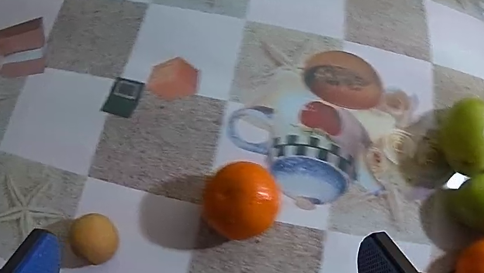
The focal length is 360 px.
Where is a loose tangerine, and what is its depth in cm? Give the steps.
Pixel: (241, 200)
Edges: (202, 200), (281, 200)
Size in pixels = 281 - 202 = 79 px
Physical size: about 3.6 cm
Depth = focal length * physical size / size in pixels = 360 * 3.6 / 79 = 16.4 cm
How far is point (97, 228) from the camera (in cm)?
16.3
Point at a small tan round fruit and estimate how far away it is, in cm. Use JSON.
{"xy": [94, 238], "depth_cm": 16.0}
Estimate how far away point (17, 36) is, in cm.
23.5
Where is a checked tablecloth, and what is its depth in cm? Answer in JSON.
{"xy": [258, 19], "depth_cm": 23.1}
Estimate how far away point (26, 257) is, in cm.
8.8
